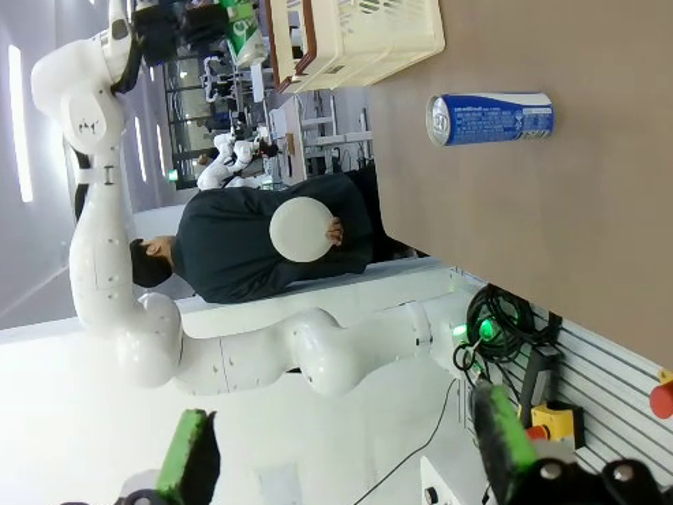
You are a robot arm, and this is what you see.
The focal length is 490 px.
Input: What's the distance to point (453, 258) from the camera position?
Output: Approximately 0.796 metres.
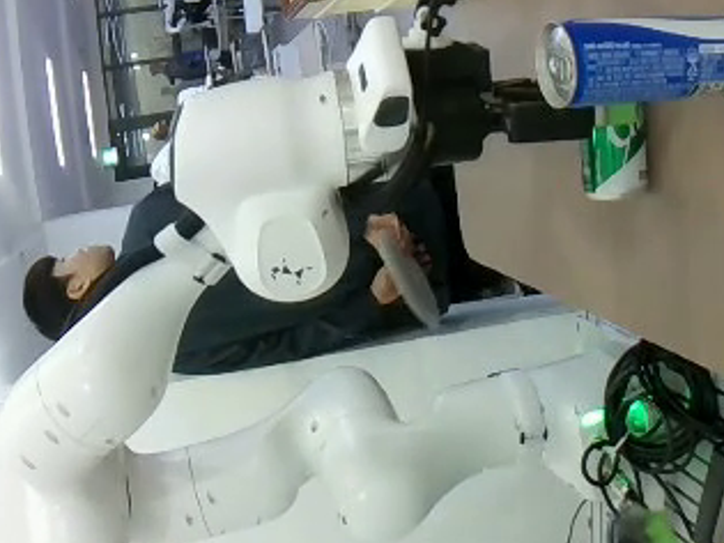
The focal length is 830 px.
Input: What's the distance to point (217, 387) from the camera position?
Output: Approximately 1.767 metres.
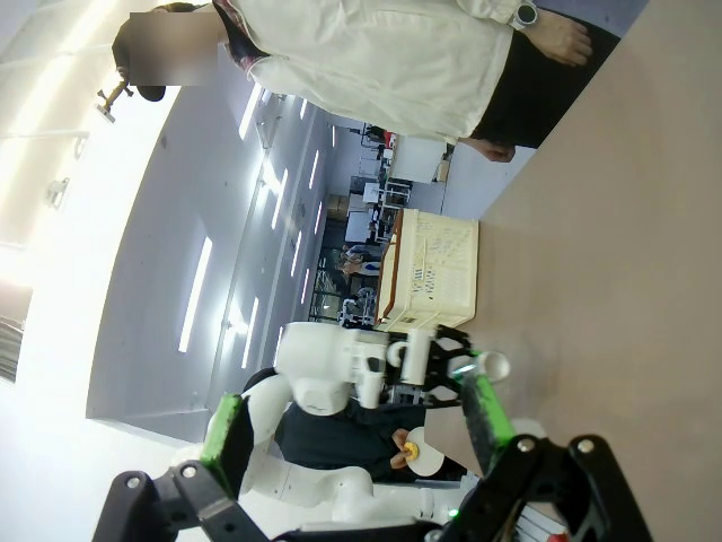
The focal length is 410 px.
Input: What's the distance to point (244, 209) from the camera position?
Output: Approximately 4.428 metres.
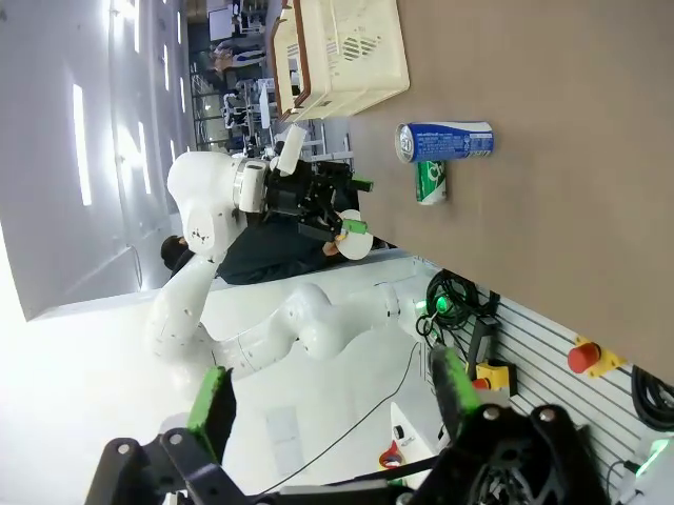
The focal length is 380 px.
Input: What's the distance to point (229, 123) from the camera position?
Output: Approximately 5.512 metres.
